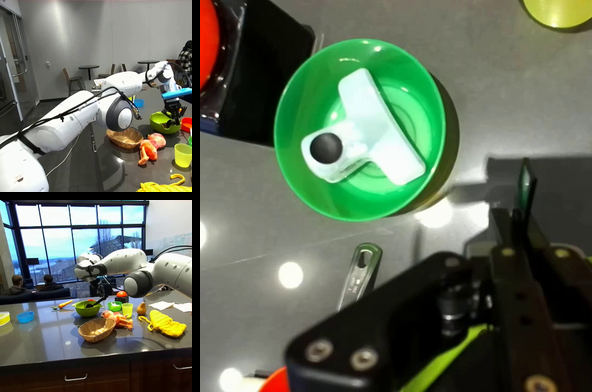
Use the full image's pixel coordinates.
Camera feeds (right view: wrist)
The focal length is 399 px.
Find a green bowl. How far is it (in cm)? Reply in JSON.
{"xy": [366, 204], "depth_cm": 29.6}
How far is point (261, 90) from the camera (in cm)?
28.3
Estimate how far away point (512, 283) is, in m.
0.103
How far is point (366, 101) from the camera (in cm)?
28.5
